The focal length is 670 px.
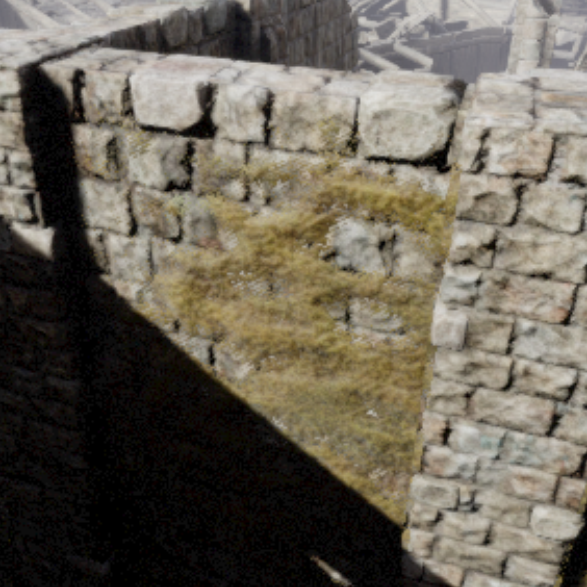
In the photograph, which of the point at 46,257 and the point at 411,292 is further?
the point at 46,257

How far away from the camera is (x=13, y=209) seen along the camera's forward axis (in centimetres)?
575

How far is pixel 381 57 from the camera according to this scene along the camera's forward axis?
3083cm

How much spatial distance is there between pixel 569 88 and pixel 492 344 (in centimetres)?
194

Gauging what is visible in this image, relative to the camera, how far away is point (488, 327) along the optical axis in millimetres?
4800

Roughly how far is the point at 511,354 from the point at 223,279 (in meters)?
2.40

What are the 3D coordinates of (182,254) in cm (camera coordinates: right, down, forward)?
(-96, -34, 572)

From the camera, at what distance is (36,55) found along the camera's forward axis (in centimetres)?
539

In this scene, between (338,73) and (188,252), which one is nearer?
(338,73)

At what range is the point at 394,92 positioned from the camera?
4.56m

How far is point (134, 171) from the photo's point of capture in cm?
551

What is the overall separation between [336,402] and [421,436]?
84 cm

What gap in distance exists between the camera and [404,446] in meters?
5.94

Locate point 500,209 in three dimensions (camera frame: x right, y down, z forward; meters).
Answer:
(1.36, -0.55, 4.35)

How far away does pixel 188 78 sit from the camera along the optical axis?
4.94 metres

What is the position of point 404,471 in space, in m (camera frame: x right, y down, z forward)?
(1.01, 1.60, 6.08)

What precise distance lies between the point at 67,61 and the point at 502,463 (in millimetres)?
4806

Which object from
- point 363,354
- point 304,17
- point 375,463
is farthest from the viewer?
point 304,17

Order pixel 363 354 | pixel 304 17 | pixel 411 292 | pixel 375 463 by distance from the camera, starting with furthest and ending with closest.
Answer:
pixel 304 17 → pixel 375 463 → pixel 363 354 → pixel 411 292

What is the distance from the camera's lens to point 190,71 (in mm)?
5119

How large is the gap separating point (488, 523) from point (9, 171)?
197 inches

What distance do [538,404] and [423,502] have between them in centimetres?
143

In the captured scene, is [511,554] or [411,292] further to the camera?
[511,554]
